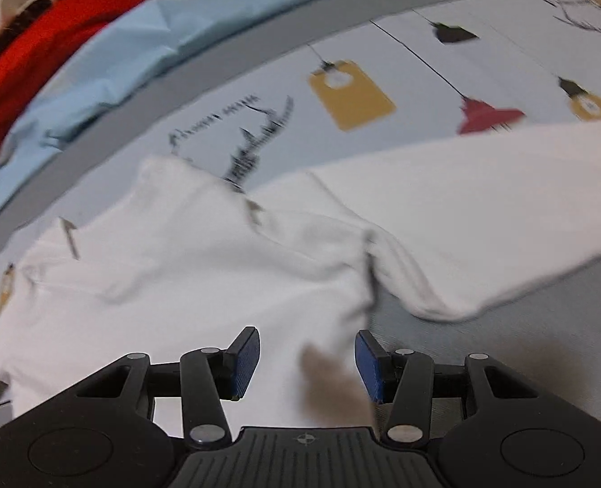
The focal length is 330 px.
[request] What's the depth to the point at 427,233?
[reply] 23.0 centimeters
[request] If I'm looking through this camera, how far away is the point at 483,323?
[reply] 18.8 centimeters
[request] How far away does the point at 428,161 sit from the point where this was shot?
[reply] 25.8 centimeters
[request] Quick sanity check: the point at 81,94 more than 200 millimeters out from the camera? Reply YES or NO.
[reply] YES
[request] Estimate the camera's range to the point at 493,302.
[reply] 19.1 centimeters
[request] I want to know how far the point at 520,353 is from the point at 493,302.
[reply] 3.8 centimeters
